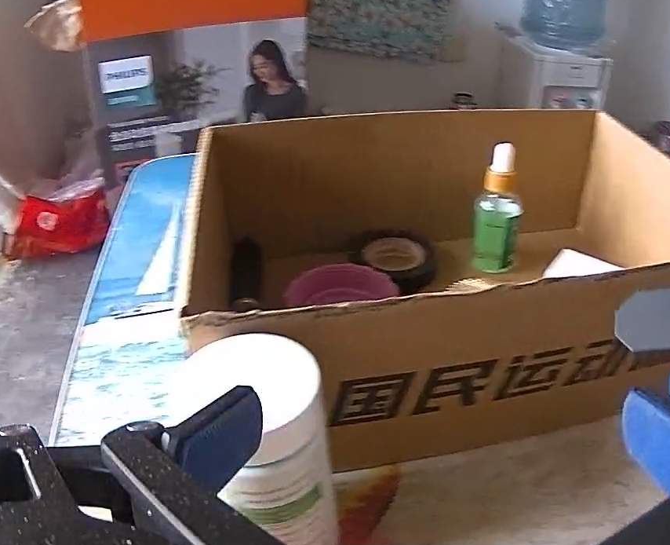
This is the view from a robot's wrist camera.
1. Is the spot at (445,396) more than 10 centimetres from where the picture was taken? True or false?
true
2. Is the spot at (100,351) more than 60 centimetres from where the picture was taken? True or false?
false
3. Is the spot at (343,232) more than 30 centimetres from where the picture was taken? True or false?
true
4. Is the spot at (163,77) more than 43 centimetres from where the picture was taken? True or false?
true
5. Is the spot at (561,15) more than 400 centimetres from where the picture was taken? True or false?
false
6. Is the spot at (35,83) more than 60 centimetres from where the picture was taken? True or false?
true
